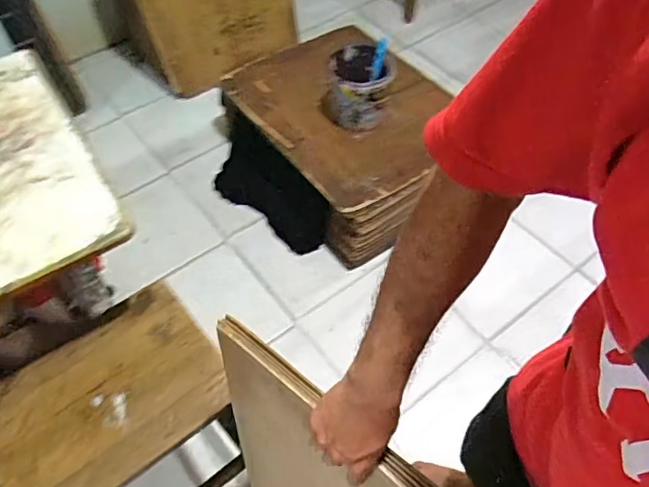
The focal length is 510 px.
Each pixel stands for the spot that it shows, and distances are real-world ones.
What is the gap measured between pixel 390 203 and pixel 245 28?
1150 mm

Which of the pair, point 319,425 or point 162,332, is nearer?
point 319,425

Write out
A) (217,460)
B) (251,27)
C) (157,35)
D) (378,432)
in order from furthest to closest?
(251,27)
(157,35)
(217,460)
(378,432)

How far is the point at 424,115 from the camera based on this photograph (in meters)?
1.71

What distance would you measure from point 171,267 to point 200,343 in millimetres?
832

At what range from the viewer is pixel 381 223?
1.49 metres

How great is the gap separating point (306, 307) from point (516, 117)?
1.27 metres

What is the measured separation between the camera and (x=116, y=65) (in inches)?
88.69

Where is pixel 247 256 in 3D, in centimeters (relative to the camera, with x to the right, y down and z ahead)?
(-25.0, 4.5, 167.1)

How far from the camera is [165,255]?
1.66 m

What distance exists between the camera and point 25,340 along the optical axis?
1296mm

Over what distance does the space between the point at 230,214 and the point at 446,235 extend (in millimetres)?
1433

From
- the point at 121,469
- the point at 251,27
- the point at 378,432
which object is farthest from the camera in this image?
the point at 251,27

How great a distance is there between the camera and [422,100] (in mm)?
1698

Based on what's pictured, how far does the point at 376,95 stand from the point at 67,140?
0.95 meters

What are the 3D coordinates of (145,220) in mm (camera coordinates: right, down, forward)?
(-580, -73, 1676)

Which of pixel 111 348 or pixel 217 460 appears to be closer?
pixel 111 348

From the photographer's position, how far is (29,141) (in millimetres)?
908

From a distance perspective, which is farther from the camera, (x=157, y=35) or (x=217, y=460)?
(x=157, y=35)

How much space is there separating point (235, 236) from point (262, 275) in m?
0.20

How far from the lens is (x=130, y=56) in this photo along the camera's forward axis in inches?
92.70

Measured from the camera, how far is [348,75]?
156.9cm

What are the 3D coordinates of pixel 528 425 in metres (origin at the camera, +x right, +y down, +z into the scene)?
(0.222, 0.199, 0.546)
